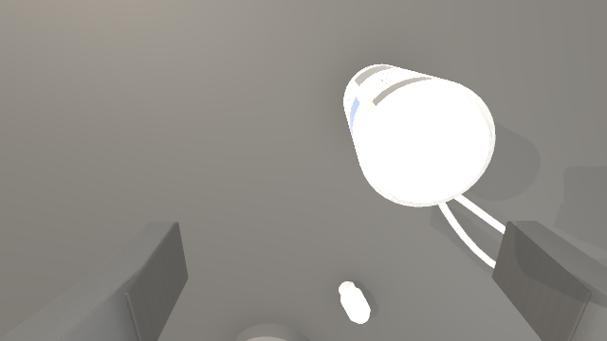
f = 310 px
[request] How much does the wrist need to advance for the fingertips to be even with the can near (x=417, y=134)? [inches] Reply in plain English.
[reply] The forward offset of the can near (x=417, y=134) from the gripper's fingertips along the approach axis is 1.7 inches.
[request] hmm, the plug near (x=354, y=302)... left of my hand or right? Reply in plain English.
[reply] To bring the tool in line with the plug near (x=354, y=302), nudge it right.
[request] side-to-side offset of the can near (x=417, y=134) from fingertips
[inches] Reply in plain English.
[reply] Taken left-right from the claw, the can near (x=417, y=134) is located 1.3 inches to the right.
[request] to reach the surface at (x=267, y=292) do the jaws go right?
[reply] No
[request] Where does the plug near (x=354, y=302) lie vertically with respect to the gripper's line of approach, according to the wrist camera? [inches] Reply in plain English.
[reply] The vertical component of the plug near (x=354, y=302)'s offset from the gripper axis, in the wrist image, is 6.8 inches down.
